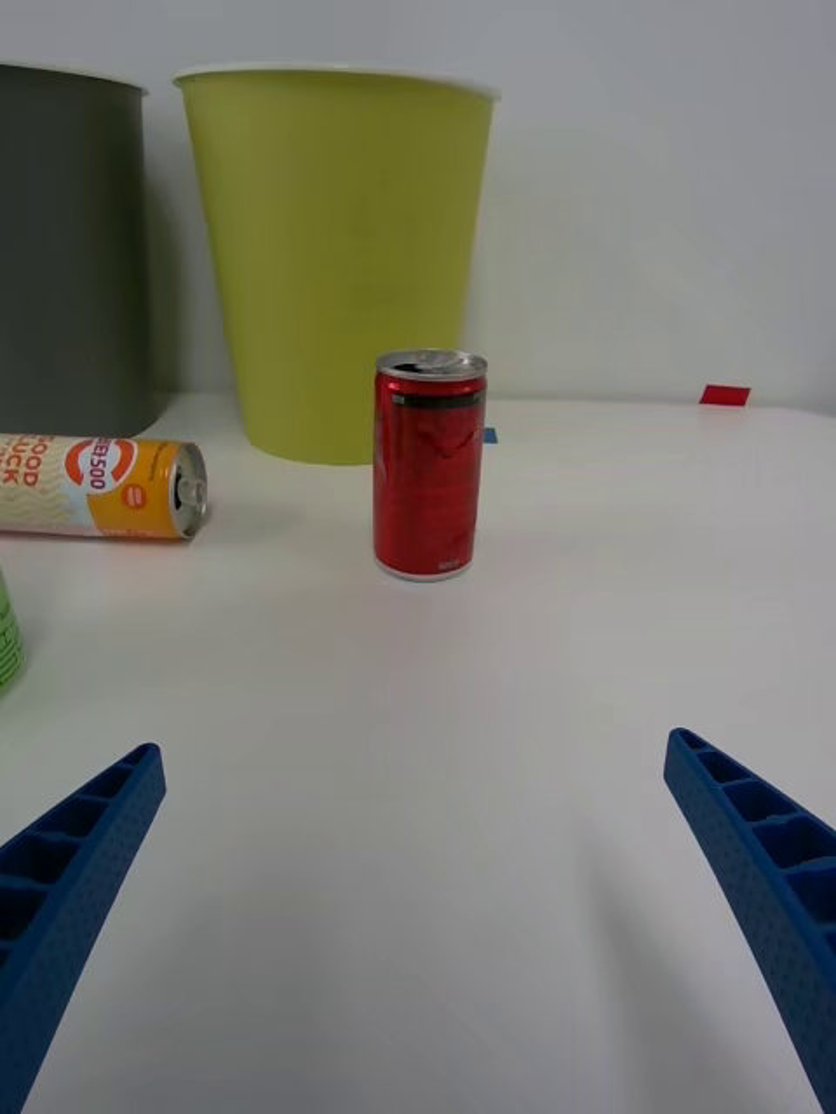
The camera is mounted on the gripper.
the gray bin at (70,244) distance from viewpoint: 43 cm
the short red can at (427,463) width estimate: 5 cm
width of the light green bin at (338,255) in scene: 17 cm
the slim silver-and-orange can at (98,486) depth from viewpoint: 35 cm
